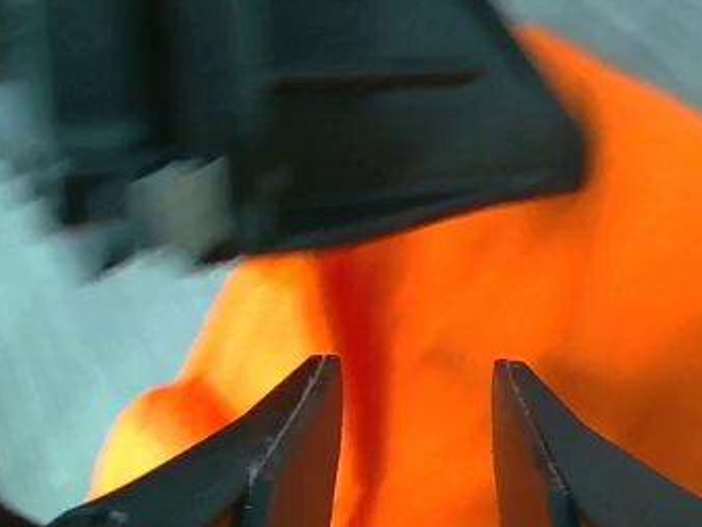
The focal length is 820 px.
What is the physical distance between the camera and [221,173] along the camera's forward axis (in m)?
0.094

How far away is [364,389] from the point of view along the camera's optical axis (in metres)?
0.183

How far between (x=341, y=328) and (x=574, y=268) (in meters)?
0.058

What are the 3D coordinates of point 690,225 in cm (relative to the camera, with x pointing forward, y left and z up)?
(14.0, -6.1, 0.7)

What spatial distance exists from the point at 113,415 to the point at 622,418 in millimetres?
176

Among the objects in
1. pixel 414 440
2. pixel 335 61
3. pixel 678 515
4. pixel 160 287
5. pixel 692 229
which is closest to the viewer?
pixel 678 515

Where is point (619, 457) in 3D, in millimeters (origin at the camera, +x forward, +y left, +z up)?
(93, -32, -23)

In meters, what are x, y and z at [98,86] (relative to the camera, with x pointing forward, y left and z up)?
(0.083, 0.025, 0.017)

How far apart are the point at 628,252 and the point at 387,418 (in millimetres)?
65

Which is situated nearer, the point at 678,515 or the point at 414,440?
the point at 678,515

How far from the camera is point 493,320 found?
168 millimetres

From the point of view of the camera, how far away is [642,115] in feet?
0.495

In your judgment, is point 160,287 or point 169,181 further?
point 160,287

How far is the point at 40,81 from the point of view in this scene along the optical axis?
80 millimetres

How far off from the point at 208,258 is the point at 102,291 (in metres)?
0.199

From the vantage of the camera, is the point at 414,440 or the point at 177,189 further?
the point at 414,440

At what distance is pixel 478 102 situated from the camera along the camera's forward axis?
0.135 meters

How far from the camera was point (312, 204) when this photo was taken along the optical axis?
4.79 inches

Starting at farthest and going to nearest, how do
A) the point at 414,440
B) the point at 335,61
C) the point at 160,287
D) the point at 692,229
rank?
1. the point at 160,287
2. the point at 414,440
3. the point at 692,229
4. the point at 335,61

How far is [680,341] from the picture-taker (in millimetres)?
138

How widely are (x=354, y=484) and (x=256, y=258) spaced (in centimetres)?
9.2

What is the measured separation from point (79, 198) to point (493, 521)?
110 mm

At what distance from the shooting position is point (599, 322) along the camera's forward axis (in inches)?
5.94
